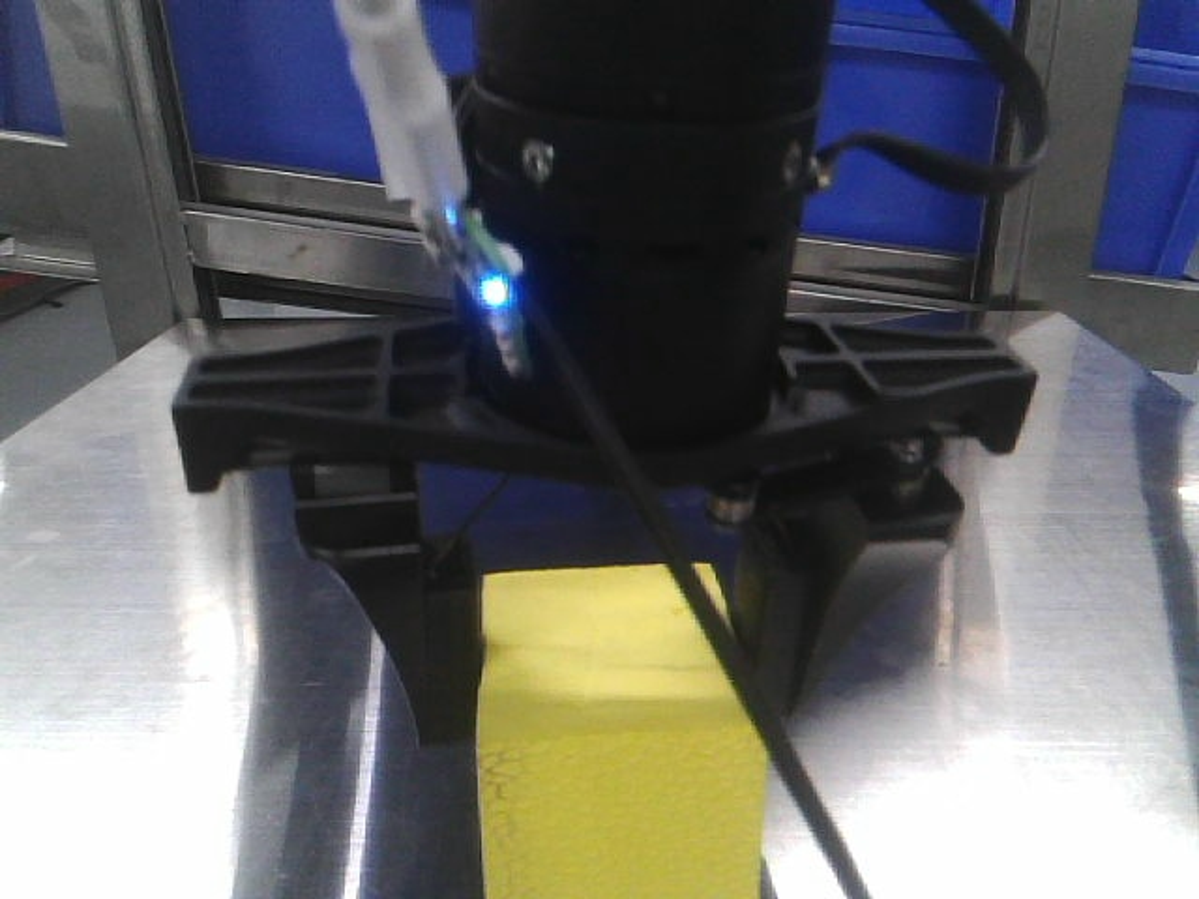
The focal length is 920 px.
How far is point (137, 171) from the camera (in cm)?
62.5
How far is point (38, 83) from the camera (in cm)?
70.4
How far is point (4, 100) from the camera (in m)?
0.711
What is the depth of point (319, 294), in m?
0.739
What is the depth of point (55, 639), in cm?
31.7
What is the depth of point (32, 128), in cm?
72.1
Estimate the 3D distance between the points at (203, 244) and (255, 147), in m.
0.109
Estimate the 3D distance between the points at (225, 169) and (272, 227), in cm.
7.0
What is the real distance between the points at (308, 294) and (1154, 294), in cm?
66.2
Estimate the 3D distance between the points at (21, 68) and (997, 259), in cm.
74.3
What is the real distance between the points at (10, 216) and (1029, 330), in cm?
75.3
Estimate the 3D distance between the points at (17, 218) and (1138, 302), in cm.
85.0
